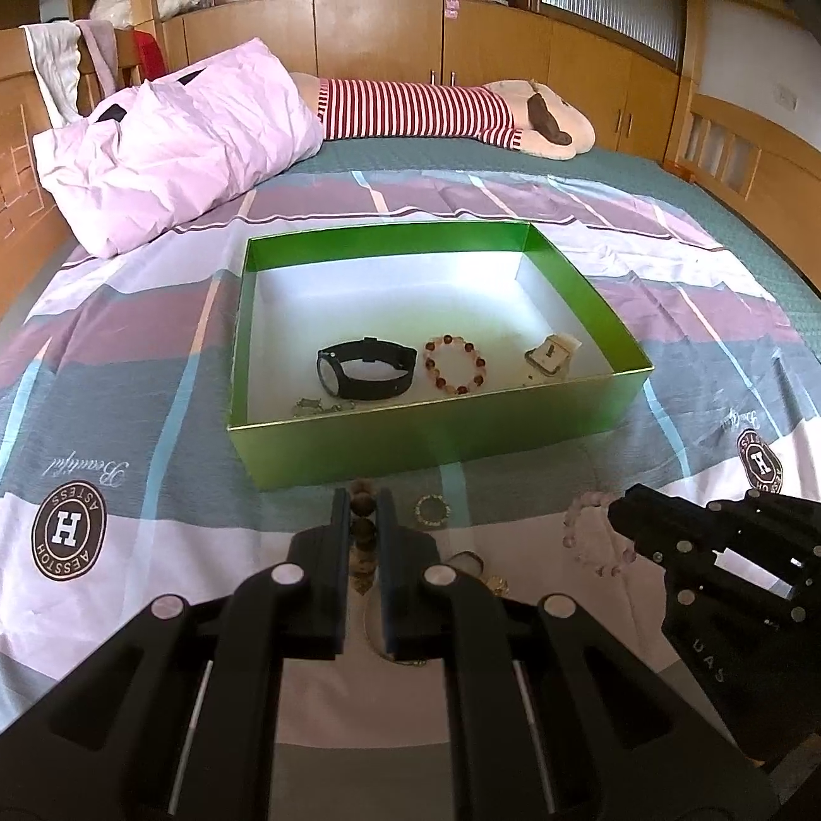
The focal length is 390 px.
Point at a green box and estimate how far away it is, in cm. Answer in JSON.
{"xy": [449, 429], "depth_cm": 21.3}
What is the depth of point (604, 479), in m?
0.233
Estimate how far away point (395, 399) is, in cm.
28.0
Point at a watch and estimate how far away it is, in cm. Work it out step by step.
Location: (368, 348)
Edges: (317, 369), (413, 369)
Size in the image = 413 - 317 = 96 px
Physical size ≈ 7.3 cm
Distance = focal length * physical size / size in the image = 390 * 7.3 / 96 = 29.7 cm
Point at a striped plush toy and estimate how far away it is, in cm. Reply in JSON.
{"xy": [519, 115], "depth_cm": 73.9}
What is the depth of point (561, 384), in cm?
19.8
